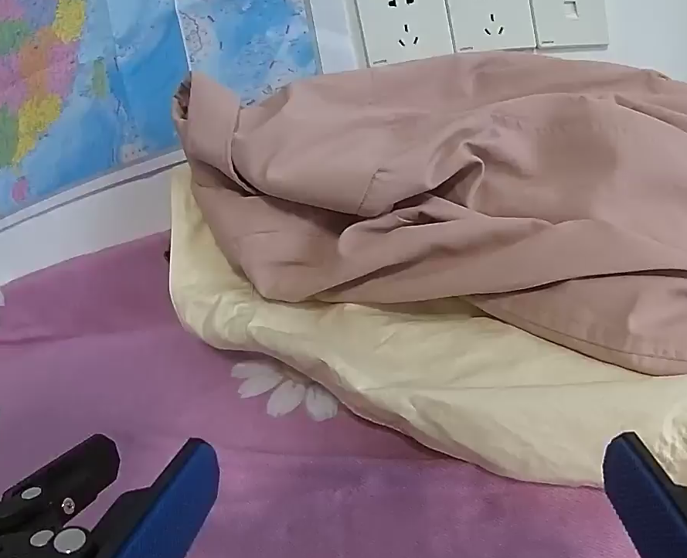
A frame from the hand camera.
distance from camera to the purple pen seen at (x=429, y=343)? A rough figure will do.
Not visible
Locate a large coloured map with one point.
(x=59, y=28)
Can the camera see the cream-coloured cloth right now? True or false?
True
